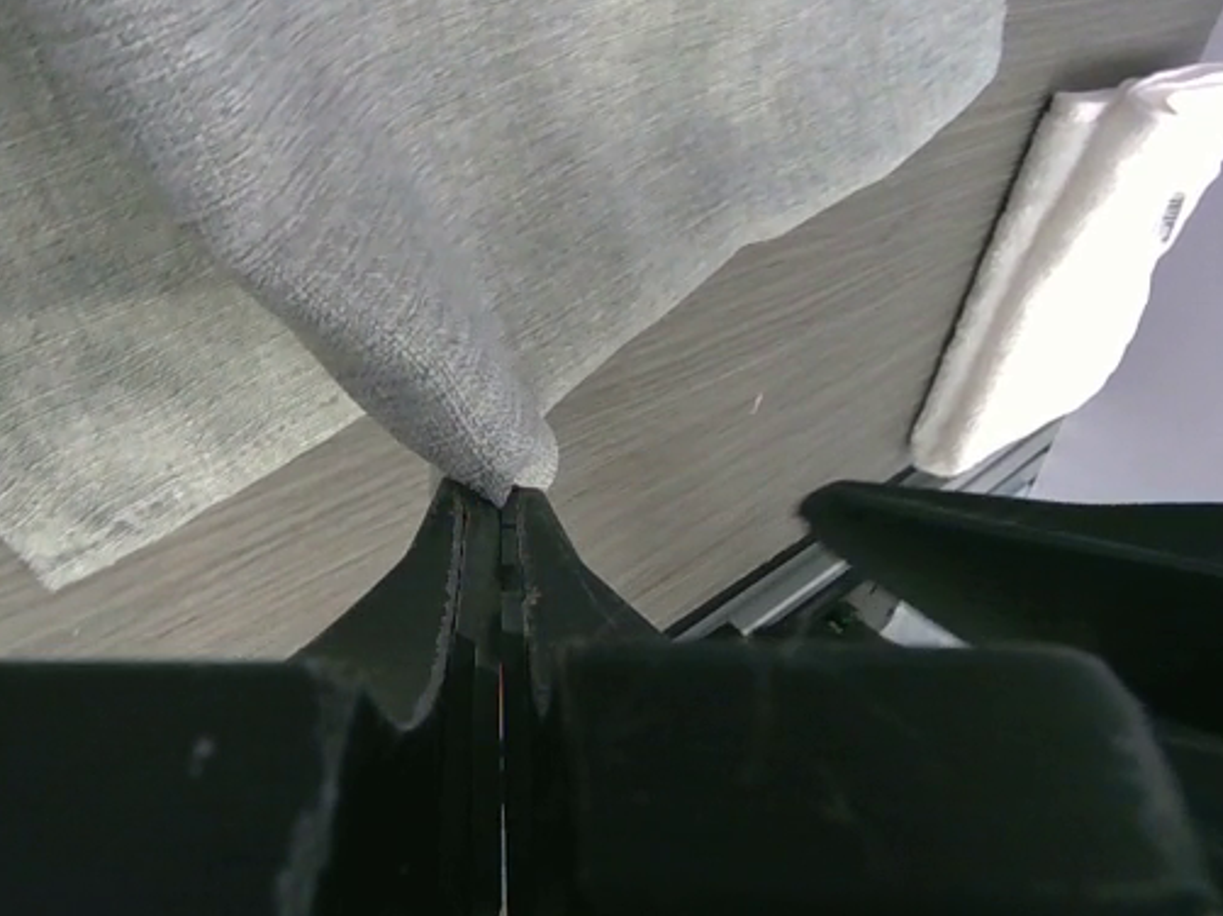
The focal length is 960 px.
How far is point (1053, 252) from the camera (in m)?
0.396
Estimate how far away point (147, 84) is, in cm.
11.5
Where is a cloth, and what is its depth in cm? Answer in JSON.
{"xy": [1124, 162], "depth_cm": 38.0}
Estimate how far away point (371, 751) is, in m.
0.042
